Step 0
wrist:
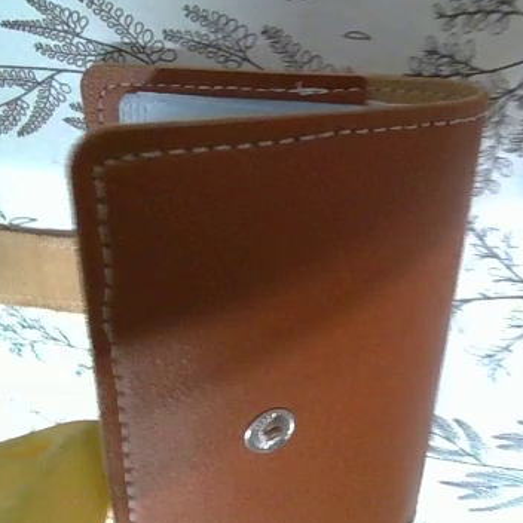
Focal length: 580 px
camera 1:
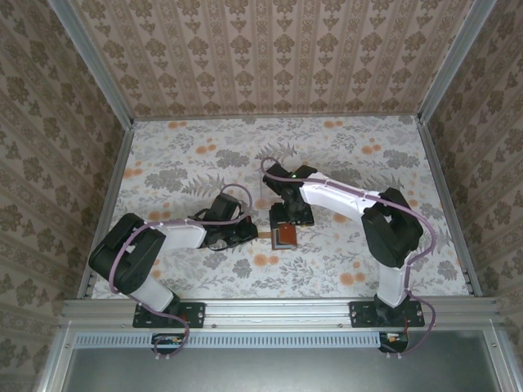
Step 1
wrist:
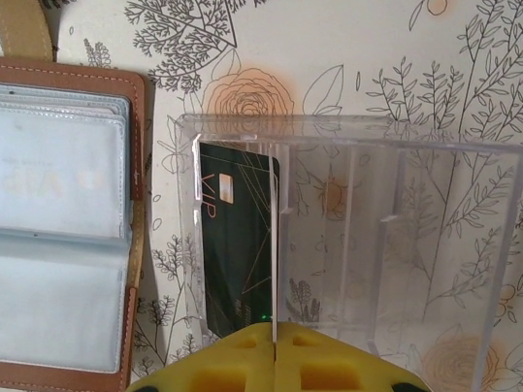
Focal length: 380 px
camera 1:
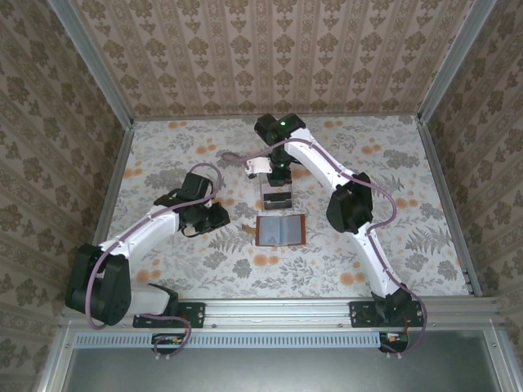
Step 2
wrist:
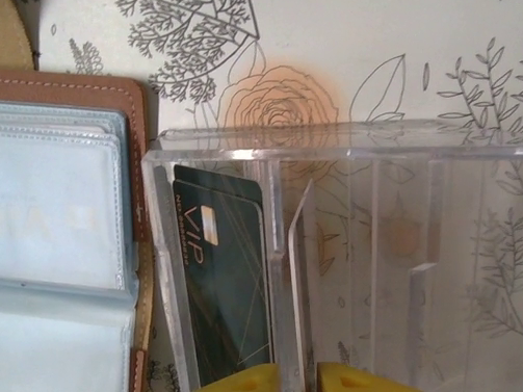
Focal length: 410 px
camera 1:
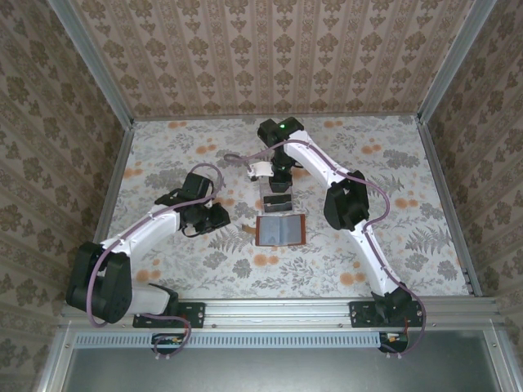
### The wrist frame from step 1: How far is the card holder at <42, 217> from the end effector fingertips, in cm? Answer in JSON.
{"result_cm": 13.3}

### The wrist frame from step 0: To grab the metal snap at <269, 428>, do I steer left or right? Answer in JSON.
{"result": "left"}

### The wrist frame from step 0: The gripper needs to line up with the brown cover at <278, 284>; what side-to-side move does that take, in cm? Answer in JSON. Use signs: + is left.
{"left_cm": 0.8}

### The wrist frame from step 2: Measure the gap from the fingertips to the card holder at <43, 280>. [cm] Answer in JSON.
{"result_cm": 11.1}

